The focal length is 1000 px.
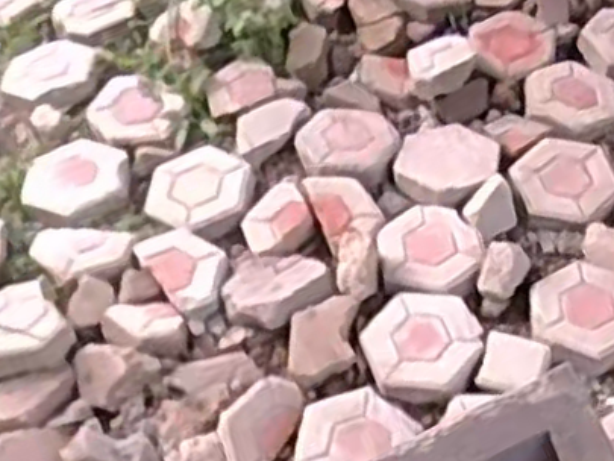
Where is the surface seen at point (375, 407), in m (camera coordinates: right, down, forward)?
(0.115, 0.297, 1.685)

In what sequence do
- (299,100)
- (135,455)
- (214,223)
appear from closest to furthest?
(135,455)
(214,223)
(299,100)

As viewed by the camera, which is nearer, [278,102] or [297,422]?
[297,422]

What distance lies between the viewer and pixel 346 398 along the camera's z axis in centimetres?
170.2

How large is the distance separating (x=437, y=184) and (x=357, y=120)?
23.6 cm

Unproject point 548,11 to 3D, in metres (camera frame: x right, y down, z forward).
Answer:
(0.550, -0.502, 2.254)

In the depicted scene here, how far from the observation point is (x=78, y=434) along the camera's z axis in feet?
5.599

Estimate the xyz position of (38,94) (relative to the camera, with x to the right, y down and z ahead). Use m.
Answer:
(-0.585, -0.298, 2.296)

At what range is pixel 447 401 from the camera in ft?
5.546

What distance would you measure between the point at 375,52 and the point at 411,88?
0.205 m

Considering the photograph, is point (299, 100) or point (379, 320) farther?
point (299, 100)

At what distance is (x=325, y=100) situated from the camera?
7.164ft

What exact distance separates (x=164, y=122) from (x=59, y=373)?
0.636 m

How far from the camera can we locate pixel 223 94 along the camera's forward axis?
2216 mm

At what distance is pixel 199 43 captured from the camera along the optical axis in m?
2.280

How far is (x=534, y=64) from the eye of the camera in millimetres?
2229

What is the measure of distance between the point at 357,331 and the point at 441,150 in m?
0.451

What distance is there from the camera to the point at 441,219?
191.0cm

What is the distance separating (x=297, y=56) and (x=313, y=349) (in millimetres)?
771

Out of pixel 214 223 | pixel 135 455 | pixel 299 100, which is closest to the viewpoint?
pixel 135 455

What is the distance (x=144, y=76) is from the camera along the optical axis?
226.6 cm

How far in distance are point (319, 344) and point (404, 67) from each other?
27.12 inches

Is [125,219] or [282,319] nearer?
[282,319]
